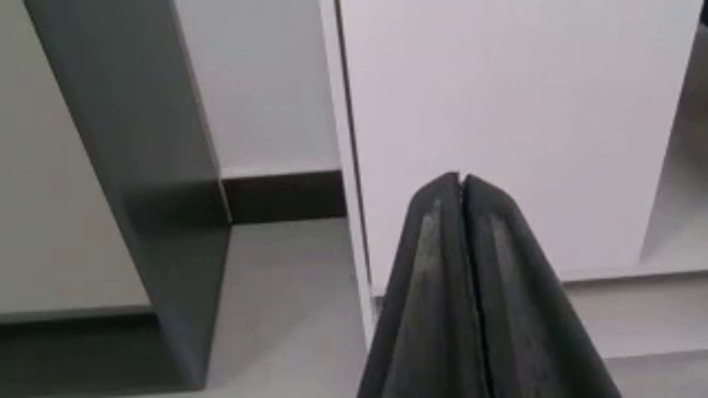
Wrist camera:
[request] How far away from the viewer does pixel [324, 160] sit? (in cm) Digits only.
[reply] 88.7
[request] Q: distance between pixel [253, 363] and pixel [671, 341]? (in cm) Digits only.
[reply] 43.3
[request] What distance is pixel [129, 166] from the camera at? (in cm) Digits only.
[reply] 60.2
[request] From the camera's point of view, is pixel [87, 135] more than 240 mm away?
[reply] Yes.
